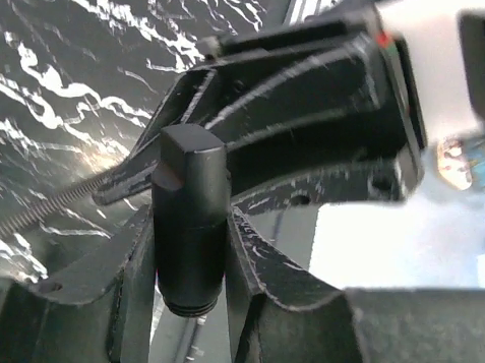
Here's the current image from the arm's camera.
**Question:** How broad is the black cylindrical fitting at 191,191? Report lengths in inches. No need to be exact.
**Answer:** 1

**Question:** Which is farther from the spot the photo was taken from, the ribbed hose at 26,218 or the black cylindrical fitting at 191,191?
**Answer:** ribbed hose

